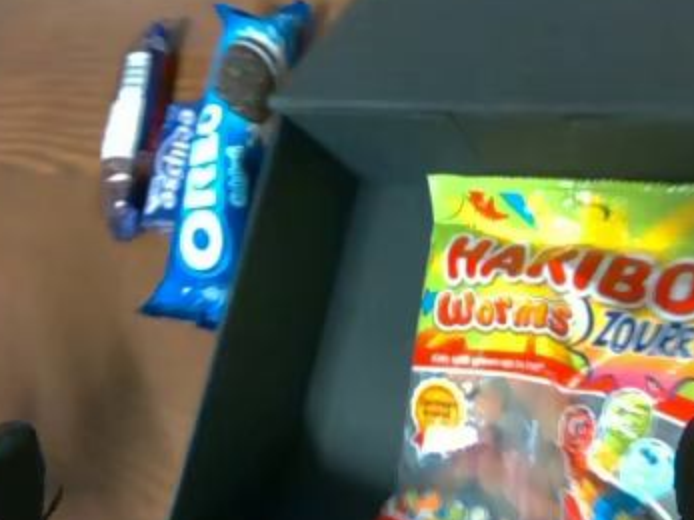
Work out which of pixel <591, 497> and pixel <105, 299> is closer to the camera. Pixel <591, 497>.
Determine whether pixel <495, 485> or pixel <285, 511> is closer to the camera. Pixel <495, 485>.
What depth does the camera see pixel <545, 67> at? About 222mm.
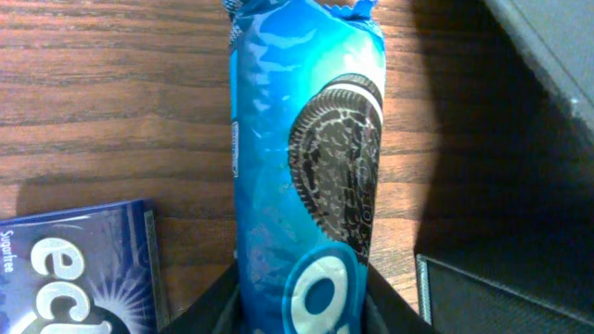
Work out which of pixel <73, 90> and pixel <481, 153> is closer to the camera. Pixel <73, 90>.
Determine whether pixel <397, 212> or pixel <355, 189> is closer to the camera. Pixel <355, 189>.
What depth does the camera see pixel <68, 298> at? About 72mm.
